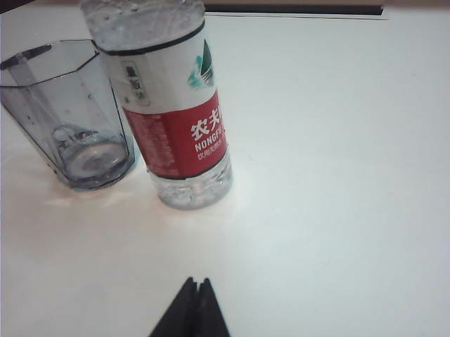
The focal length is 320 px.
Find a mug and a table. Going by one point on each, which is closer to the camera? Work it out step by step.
Mug: pixel (67, 112), depth ≈ 21.9 cm
Table: pixel (337, 175), depth ≈ 25.0 cm
Comparison: 21.9 < 25.0
Closer: mug
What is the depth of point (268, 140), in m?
0.294
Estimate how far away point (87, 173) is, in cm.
26.0
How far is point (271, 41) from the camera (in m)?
0.464
